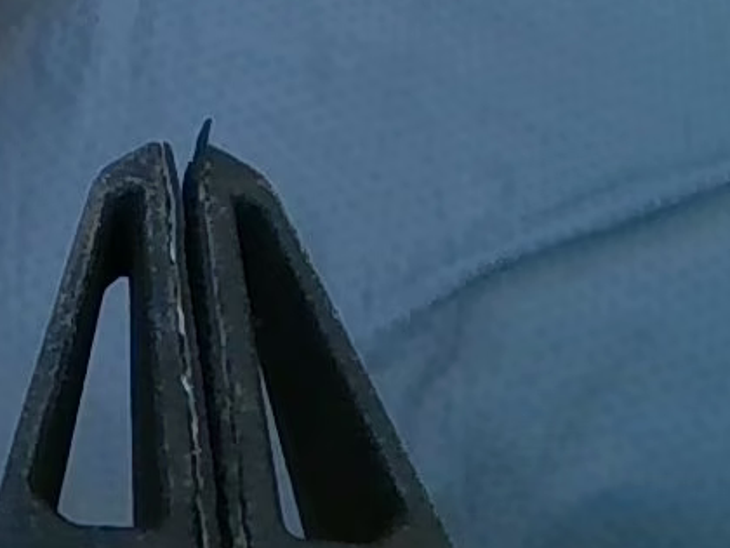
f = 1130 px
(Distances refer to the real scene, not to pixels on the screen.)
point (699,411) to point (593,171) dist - 95mm
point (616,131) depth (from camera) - 473mm
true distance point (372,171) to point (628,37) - 134mm
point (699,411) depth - 447mm
